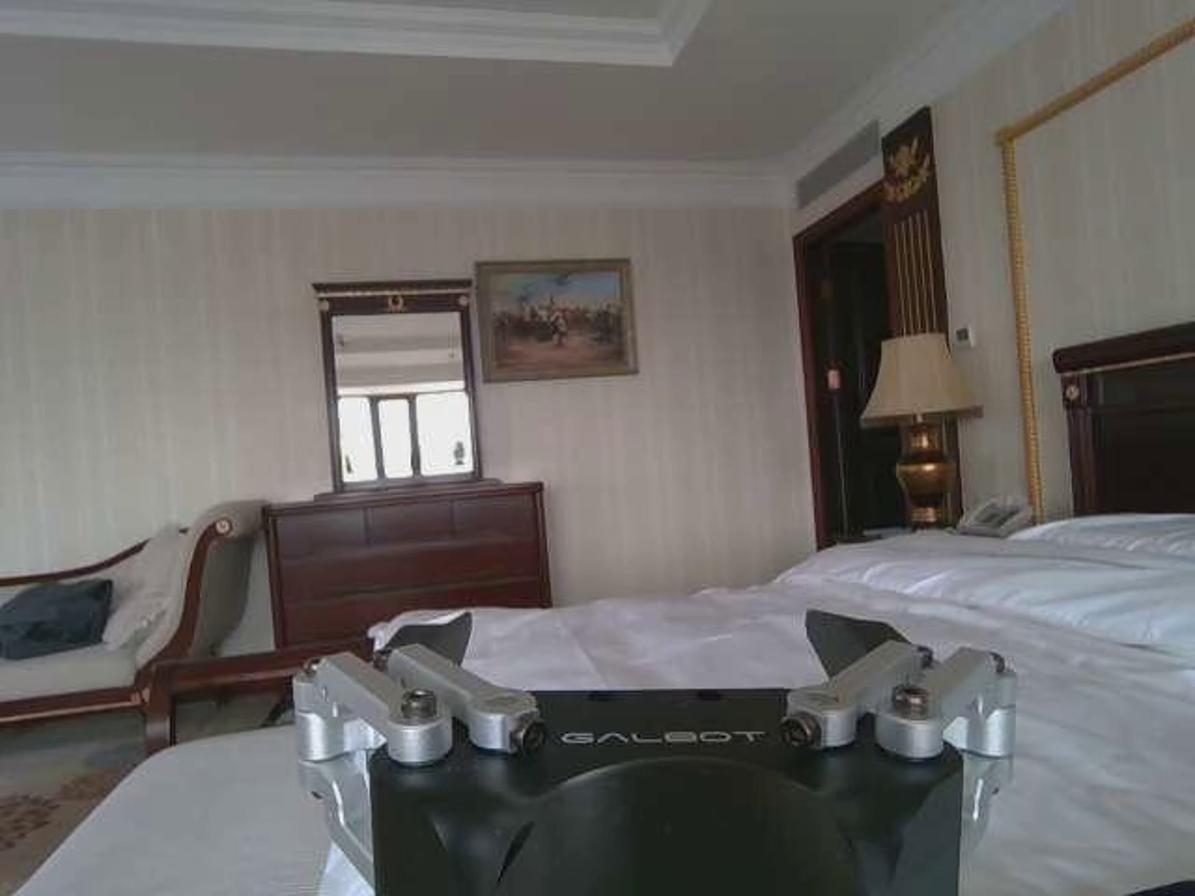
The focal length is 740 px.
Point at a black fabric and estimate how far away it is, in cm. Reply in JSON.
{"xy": [56, 616], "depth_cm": 274.0}
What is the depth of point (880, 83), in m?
3.16
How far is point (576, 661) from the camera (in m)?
1.18
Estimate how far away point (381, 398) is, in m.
3.52
